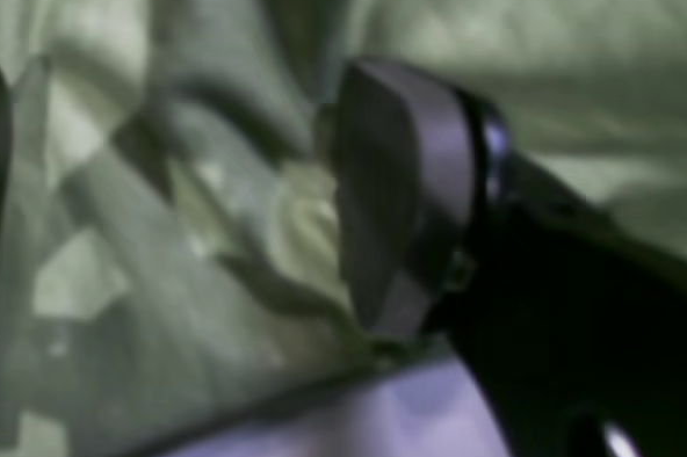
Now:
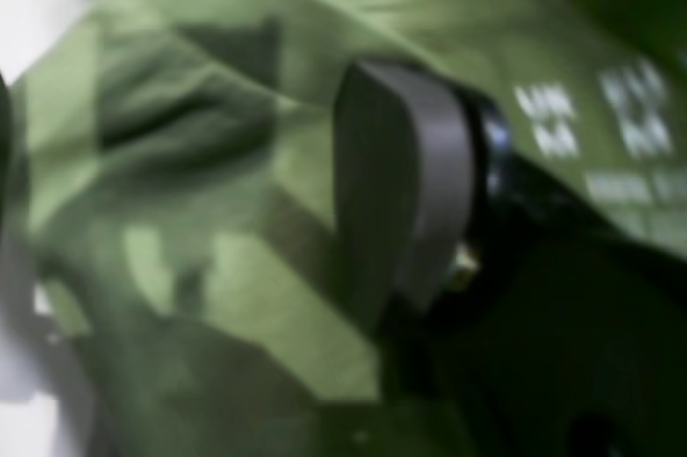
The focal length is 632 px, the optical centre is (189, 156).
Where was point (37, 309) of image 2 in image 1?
out of view
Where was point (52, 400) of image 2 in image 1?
out of view
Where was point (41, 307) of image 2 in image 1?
out of view
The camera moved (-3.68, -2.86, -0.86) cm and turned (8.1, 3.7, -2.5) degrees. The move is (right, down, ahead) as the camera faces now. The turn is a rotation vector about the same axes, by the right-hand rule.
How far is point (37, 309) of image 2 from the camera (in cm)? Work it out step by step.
Match in image 1: out of view, so can't triangulate
Depth ≈ 15.5 cm
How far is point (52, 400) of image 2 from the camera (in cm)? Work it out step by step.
Match in image 1: out of view, so can't triangulate
Depth ≈ 15.2 cm
